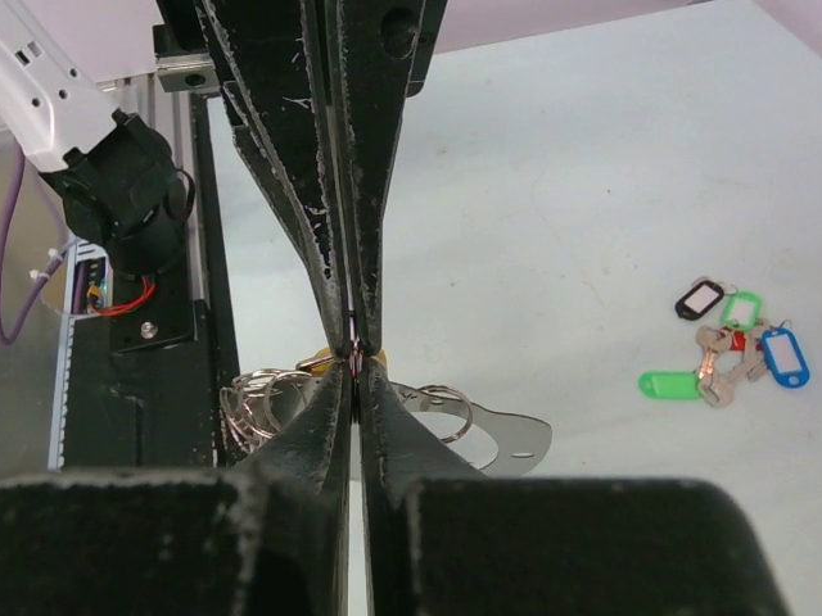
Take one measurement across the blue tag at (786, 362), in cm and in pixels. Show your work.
Real span ≈ 4.6 cm
Edges: (772, 329), (797, 387)
Span in the image = sqrt((797 - 772)^2 + (387 - 329)^2) = 63 px
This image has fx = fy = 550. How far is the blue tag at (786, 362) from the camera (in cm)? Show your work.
Depth = focal length * real span / span in the image = 550 * 4.6 / 63 = 40.2 cm
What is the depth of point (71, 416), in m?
0.44
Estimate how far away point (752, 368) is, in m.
0.43
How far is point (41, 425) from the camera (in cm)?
44.0
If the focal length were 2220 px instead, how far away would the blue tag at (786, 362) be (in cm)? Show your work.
Depth = focal length * real span / span in the image = 2220 * 4.6 / 63 = 162.1 cm
